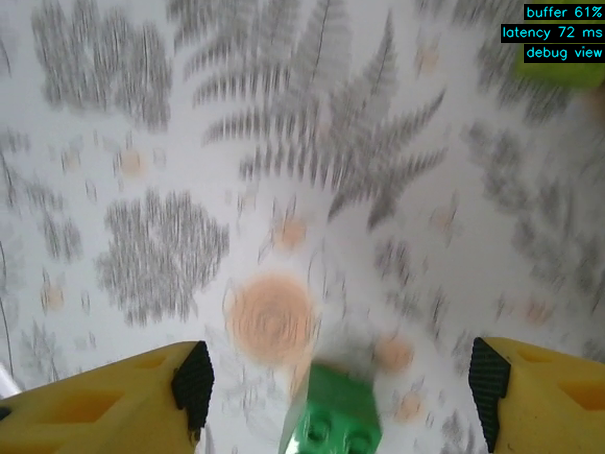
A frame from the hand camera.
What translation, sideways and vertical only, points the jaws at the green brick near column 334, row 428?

left by 0.2 centimetres, then down by 6.7 centimetres

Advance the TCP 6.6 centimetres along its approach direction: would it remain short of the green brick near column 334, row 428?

nope

